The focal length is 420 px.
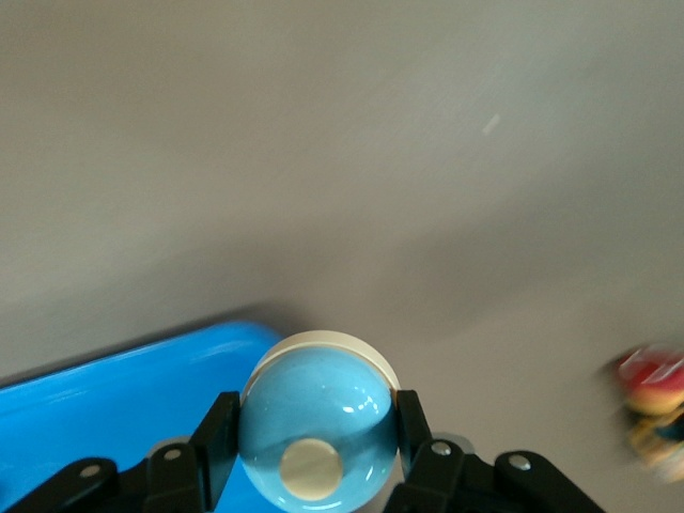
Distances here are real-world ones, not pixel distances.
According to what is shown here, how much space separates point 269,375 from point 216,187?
0.512ft

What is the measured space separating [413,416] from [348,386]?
2.3cm

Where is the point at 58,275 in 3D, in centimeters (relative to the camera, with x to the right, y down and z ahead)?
(-18.9, 1.1, 27.0)

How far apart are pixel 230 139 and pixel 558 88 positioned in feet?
0.680

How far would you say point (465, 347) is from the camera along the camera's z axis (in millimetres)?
283

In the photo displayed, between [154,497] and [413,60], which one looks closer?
[154,497]

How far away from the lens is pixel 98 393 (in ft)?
0.917

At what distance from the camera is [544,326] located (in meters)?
0.281

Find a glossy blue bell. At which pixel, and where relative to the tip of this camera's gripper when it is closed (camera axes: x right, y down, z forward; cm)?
(321, 385), offset (0.3, -1.8, -2.8)

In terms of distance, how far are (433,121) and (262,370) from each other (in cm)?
18.7

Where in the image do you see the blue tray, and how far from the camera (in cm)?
(128, 395), 28.1 cm

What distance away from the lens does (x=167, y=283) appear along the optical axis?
0.894 feet

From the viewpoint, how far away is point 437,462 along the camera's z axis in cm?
10.7

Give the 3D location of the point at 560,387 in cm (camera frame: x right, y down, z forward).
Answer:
(15.2, 9.1, 28.8)

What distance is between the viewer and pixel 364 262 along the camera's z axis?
0.272 m

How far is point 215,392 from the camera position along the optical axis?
28.2cm

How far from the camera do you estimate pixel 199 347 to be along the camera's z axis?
0.246 meters

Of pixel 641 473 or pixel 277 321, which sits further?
pixel 641 473

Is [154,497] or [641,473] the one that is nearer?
[154,497]
